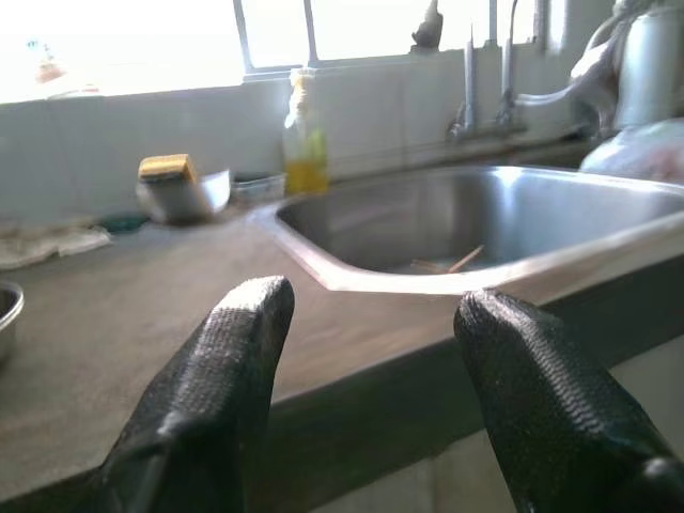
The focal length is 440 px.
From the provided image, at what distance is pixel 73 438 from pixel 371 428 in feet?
0.478

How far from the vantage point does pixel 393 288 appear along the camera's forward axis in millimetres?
315

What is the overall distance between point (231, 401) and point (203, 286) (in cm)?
32.5

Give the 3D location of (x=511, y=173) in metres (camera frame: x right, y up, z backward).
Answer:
(0.283, 0.137, -0.744)

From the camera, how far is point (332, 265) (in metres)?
0.378

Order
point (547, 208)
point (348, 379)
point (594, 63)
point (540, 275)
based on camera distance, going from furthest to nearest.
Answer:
point (594, 63), point (547, 208), point (540, 275), point (348, 379)

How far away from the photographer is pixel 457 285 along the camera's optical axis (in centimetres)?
30.5

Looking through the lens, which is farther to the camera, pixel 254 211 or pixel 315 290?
pixel 254 211

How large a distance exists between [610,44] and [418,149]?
0.469m

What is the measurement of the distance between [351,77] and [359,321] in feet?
2.035

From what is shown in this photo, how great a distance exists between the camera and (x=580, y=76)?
953 millimetres

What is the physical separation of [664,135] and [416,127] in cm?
40.7

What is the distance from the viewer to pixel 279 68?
806 mm

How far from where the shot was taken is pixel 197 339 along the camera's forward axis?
7.0 centimetres

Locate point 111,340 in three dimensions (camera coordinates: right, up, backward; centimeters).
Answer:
(-15.9, -5.9, -29.1)

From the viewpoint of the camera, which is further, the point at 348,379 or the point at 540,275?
the point at 540,275

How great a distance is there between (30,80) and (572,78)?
1082mm

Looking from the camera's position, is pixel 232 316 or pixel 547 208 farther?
pixel 547 208

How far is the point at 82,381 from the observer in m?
0.246

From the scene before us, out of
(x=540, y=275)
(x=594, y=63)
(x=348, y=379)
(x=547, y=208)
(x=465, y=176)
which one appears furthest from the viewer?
(x=594, y=63)

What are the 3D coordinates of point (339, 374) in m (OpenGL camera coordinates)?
(-0.004, -0.063, -0.224)

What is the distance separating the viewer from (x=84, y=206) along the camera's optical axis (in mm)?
654

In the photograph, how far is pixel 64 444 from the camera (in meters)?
0.196
